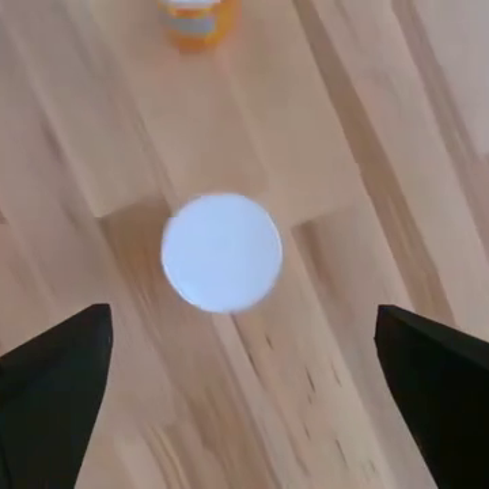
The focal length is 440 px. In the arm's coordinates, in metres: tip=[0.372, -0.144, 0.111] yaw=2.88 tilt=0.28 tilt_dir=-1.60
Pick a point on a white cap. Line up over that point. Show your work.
White cap: pixel (220, 242)
Spot straight below the gripper: (246, 283)
Offset right in the picture: about -0.010 m
Offset up in the picture: about 0.015 m
Picture right, in the arm's axes = (cos(yaw), sin(yaw)) = (cos(2.88), sin(2.88)) = (-0.966, 0.259)
Picture up, in the arm's axes = (-sin(yaw), cos(yaw)) = (-0.259, -0.966)
Move = offset right * picture right + offset up * picture up = -0.010 * (-0.966, 0.259) + 0.015 * (-0.259, -0.966) = (0.006, -0.017) m
New position = tip + move = (0.372, -0.144) + (0.006, -0.017) = (0.378, -0.161) m
Length of the move = sqrt(0.006^2 + (-0.017)^2) = 0.018 m
Already lined up (within 0.02 m)? 0.018 < 0.02, so yes
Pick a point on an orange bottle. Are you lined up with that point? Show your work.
Orange bottle: pixel (198, 19)
Spot straight below the gripper: (246, 283)
Offset right in the picture: about -0.020 m
Offset up in the picture: about 0.103 m
Picture right, in the arm's axes = (cos(yaw), sin(yaw)) = (cos(2.88), sin(2.88)) = (-0.966, 0.259)
Picture up, in the arm's axes = (-sin(yaw), cos(yaw)) = (-0.259, -0.966)
Move = offset right * picture right + offset up * picture up = -0.020 * (-0.966, 0.259) + 0.103 * (-0.259, -0.966) = (-0.007, -0.105) m
New position = tip + move = (0.372, -0.144) + (-0.007, -0.105) = (0.365, -0.249) m
Length of the move = sqrt((-0.007)^2 + (-0.105)^2) = 0.105 m
Lined up (within 0.02 m)? 0.105 >= 0.02, so no
